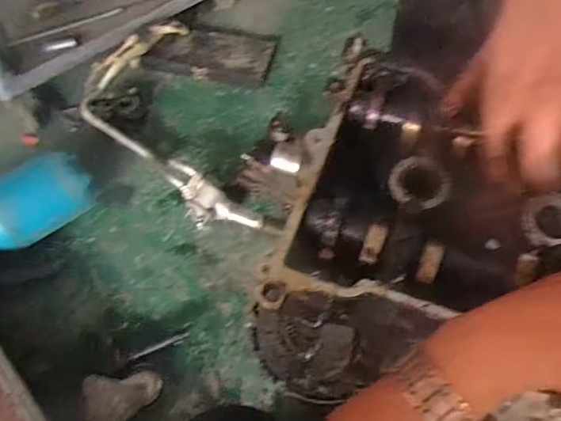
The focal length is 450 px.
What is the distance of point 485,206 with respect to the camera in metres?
0.312

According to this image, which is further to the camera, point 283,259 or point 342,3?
point 342,3

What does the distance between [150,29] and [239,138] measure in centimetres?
32.8

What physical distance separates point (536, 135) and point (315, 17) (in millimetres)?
1277

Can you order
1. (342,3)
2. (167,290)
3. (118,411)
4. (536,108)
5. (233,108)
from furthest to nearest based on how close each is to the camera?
1. (342,3)
2. (233,108)
3. (167,290)
4. (118,411)
5. (536,108)

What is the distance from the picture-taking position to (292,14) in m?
1.363

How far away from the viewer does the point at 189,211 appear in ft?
2.973

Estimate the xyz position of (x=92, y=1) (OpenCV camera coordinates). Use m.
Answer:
(-0.458, -0.511, 1.108)

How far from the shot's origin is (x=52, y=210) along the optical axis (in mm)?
872

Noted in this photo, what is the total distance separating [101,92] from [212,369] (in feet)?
2.134

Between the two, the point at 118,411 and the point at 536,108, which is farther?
the point at 118,411

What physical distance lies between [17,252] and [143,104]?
427 mm

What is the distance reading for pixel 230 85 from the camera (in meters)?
1.138

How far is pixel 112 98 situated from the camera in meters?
1.040

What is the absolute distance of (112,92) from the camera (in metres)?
1.035

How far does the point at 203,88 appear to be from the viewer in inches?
44.19

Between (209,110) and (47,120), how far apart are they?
0.360m

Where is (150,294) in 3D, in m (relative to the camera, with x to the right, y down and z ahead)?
(-0.240, 0.157, 0.844)

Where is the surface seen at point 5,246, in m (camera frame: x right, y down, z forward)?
(-0.481, 0.063, 0.798)

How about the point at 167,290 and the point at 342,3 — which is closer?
the point at 167,290

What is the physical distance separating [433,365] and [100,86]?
0.986 metres

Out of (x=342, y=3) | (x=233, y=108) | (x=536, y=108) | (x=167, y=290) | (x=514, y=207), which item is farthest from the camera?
(x=342, y=3)

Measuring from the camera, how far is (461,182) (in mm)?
315
